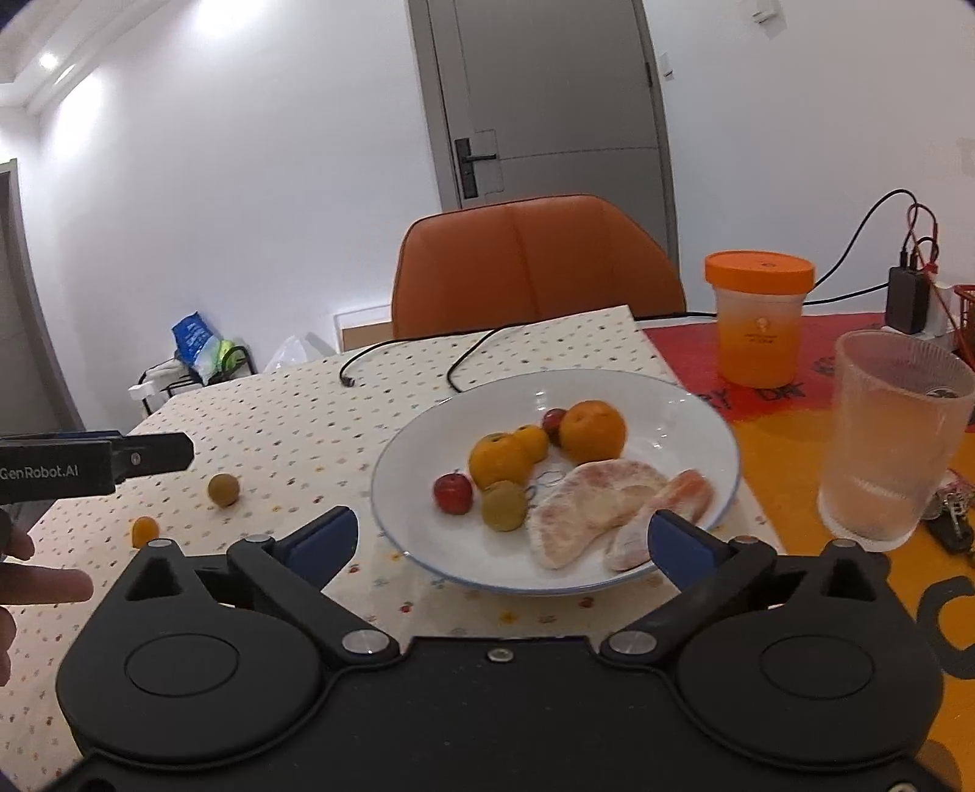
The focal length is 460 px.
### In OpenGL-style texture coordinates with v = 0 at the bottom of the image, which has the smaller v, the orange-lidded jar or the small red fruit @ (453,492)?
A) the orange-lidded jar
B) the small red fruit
B)

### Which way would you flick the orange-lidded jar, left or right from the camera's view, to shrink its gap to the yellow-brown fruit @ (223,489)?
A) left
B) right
A)

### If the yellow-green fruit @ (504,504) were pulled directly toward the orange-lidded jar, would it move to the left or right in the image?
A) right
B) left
A)

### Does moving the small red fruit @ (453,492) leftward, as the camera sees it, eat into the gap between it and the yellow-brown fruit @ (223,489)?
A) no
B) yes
B)

